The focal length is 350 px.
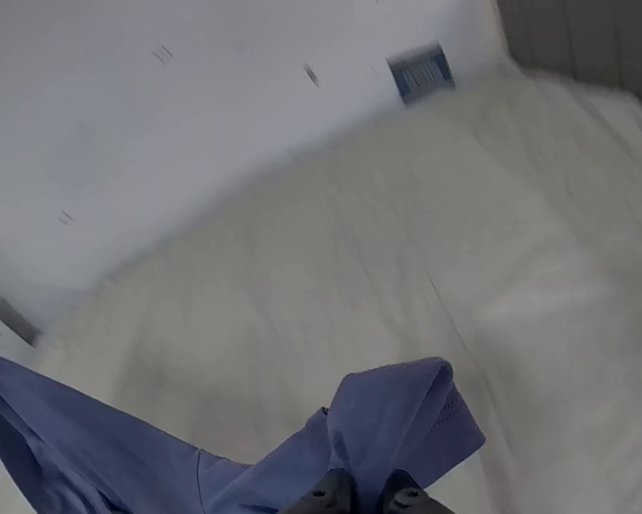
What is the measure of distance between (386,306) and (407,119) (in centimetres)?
58.8

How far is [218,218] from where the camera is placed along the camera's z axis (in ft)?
3.020

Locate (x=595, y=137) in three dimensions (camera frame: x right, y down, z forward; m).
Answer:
(0.439, -0.223, 0.453)

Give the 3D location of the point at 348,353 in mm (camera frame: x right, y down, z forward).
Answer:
(31, 112, 403)

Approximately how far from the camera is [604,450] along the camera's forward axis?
198mm

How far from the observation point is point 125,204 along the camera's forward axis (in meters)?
1.112

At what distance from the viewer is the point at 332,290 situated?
48.9 cm

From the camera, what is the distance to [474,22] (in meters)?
0.893

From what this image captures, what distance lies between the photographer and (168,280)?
2.613ft

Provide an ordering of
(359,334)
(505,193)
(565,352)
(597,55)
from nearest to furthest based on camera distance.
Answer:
(565,352) < (359,334) < (505,193) < (597,55)

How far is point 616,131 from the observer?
0.432 metres

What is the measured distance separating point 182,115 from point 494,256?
966 millimetres

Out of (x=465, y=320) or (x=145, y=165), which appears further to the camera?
(x=145, y=165)

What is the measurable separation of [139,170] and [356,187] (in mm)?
779

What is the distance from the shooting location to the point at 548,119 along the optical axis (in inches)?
21.60

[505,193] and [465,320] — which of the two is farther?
[505,193]

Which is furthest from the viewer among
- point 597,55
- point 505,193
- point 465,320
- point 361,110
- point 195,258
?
point 361,110

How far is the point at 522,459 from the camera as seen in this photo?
0.232 meters

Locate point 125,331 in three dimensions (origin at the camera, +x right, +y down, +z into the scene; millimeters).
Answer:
(-460, 152, 738)

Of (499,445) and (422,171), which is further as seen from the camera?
(422,171)

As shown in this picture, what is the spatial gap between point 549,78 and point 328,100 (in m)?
0.619

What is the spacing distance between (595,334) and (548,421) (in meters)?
0.105

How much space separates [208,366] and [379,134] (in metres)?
0.644
